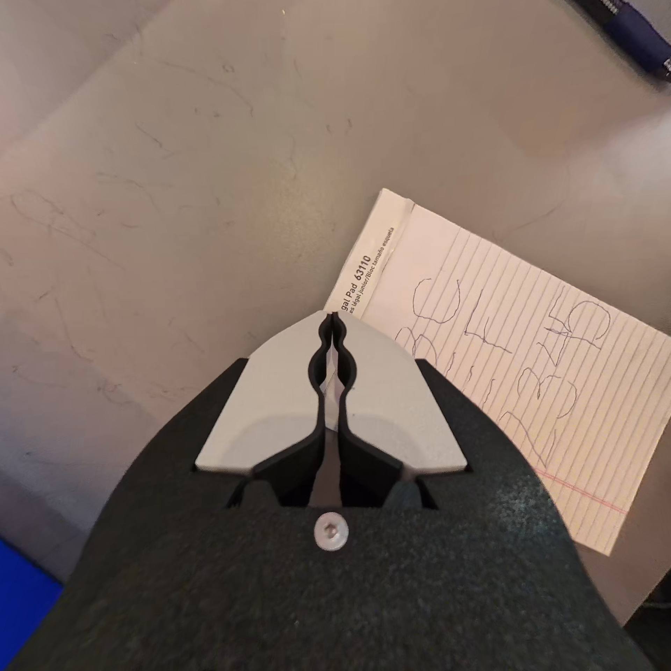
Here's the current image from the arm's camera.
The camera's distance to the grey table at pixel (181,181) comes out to 14.5 cm.
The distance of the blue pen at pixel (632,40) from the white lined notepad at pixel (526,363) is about 19.2 cm.
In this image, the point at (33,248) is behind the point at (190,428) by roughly 6.7 cm.
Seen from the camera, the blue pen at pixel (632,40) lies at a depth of 15.9 cm.
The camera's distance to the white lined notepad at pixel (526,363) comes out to 16.0 cm.
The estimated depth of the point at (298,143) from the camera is 15.0 cm.
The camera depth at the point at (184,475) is 6.1 cm.
